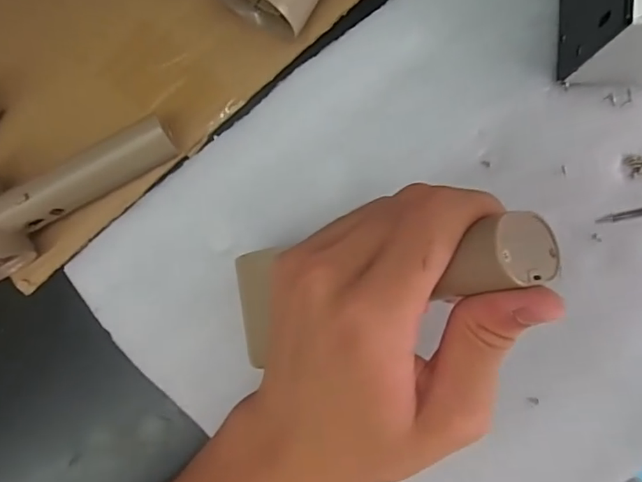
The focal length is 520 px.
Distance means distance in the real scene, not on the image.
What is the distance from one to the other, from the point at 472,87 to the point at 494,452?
0.198 metres

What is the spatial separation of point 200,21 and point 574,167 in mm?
228

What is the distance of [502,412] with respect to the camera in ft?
0.959

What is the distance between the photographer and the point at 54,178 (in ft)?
0.890

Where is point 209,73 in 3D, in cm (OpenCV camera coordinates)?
(-6.9, -10.2, 30.7)

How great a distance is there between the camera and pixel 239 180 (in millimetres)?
302

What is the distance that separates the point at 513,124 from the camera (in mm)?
294

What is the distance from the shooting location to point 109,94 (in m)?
0.302

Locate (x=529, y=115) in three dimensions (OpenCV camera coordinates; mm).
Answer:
(112, -70, 293)

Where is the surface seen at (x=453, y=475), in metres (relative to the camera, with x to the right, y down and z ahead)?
(0.070, 0.125, 0.294)

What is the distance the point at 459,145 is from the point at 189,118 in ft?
0.519

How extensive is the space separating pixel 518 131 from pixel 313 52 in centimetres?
12.4

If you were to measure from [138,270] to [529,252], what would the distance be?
8.76 inches

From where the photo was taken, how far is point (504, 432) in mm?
290

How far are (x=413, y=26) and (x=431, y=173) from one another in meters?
0.085

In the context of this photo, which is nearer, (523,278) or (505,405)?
(523,278)

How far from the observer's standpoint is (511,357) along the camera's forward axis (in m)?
0.293

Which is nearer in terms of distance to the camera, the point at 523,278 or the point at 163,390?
the point at 523,278

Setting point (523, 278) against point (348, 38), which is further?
point (348, 38)

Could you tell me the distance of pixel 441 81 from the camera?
297 mm

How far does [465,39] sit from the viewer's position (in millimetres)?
297
